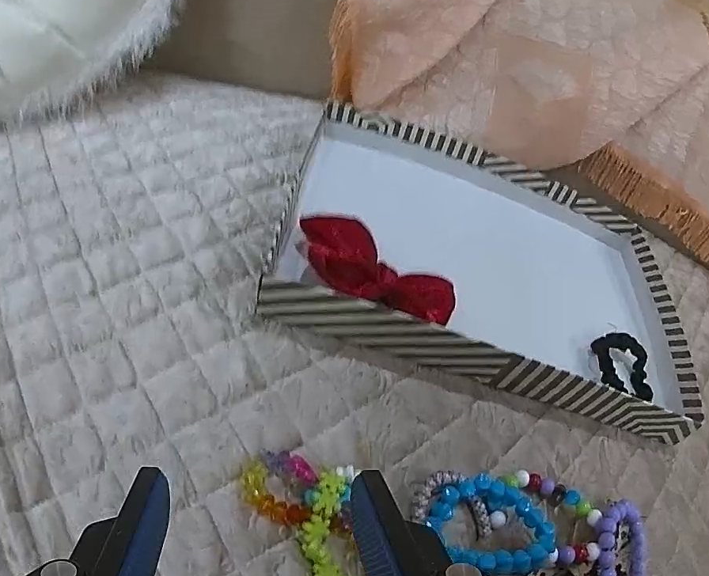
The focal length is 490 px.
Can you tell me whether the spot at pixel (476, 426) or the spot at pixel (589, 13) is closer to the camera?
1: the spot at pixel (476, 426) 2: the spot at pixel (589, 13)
1
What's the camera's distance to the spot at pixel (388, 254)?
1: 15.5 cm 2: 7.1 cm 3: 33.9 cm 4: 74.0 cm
3
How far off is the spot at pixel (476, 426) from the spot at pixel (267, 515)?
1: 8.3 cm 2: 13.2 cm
2
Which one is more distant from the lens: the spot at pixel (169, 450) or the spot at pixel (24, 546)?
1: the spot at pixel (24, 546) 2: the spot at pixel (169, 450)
2
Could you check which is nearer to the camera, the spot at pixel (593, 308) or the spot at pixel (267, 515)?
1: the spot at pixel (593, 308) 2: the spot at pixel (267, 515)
2
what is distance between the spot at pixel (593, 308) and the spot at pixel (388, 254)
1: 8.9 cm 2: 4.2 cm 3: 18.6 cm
3
